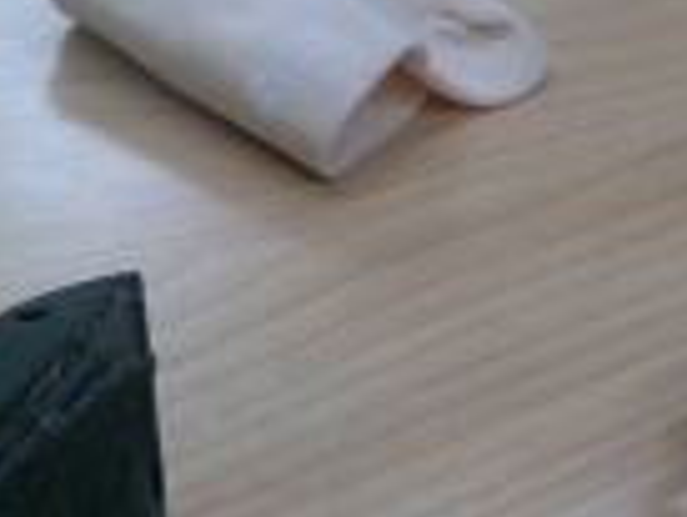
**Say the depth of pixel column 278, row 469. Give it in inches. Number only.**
6.6

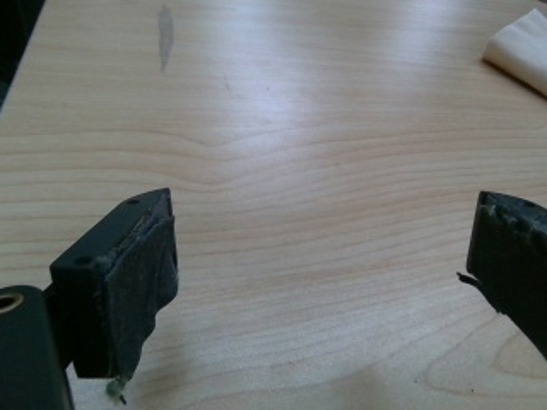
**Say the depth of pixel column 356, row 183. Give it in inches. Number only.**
6.6

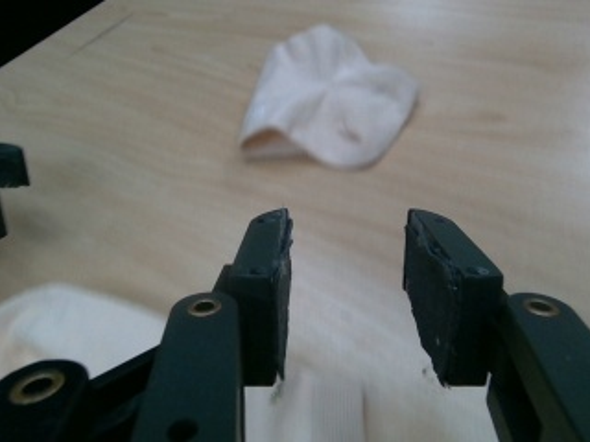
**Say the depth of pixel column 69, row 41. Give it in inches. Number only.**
16.9

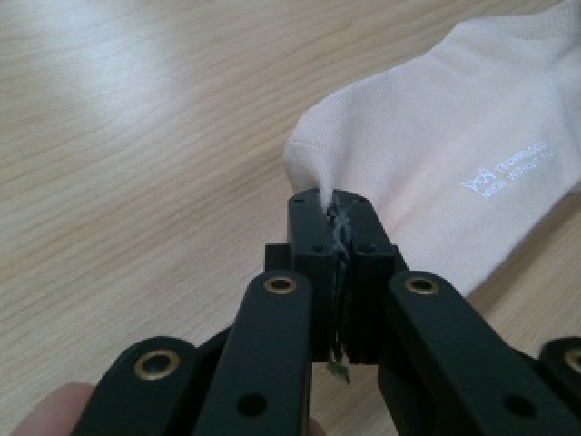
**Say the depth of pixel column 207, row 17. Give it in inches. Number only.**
9.5

